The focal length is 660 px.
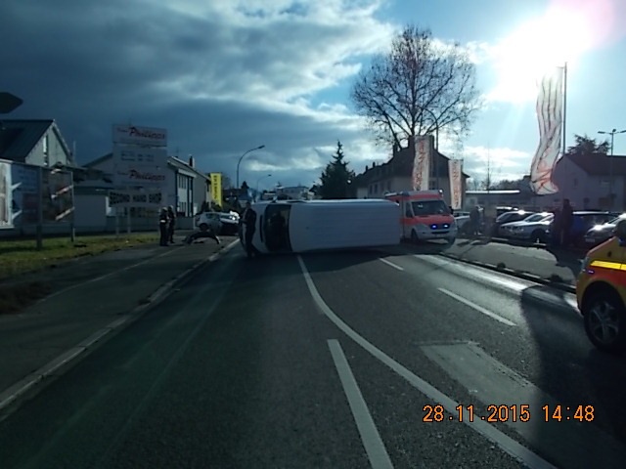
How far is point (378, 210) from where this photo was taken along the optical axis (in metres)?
25.5

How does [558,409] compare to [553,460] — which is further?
[558,409]

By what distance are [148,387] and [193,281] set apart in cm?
1056

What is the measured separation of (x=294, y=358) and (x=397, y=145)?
172ft

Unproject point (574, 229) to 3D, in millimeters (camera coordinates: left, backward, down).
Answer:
(-10537, -26641, -217)

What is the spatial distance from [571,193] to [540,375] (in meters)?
74.1

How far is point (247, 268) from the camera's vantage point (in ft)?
68.4

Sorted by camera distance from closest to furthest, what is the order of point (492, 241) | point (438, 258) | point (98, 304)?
point (98, 304)
point (438, 258)
point (492, 241)

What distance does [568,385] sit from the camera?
6.46 meters

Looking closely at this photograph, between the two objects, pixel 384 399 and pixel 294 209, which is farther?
pixel 294 209

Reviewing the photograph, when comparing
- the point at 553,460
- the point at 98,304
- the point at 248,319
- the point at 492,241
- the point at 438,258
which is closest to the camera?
the point at 553,460

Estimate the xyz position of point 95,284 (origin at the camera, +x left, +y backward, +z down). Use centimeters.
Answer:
(514, -1561, 119)

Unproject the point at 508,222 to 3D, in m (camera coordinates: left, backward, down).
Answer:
(-11.66, -39.53, -0.73)

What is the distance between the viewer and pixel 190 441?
5160mm

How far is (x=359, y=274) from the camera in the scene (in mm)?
18203

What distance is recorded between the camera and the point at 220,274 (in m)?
19.2

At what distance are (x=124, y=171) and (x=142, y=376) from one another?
28.5 meters

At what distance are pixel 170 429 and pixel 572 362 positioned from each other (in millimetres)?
4564

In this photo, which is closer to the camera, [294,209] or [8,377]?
[8,377]

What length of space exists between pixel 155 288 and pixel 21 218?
45.8 ft

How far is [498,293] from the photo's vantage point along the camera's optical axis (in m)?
13.8

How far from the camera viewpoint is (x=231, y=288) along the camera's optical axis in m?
15.4

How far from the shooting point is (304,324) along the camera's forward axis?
1017 cm
